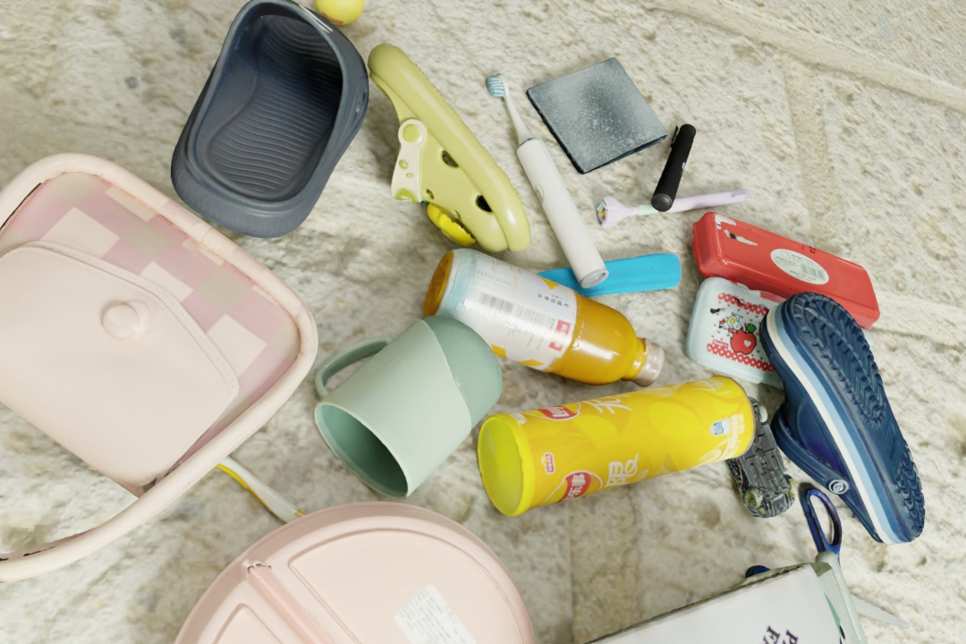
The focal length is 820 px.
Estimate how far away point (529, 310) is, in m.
0.598
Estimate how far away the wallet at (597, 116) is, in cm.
77.7
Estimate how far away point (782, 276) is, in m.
0.738
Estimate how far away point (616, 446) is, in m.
0.586
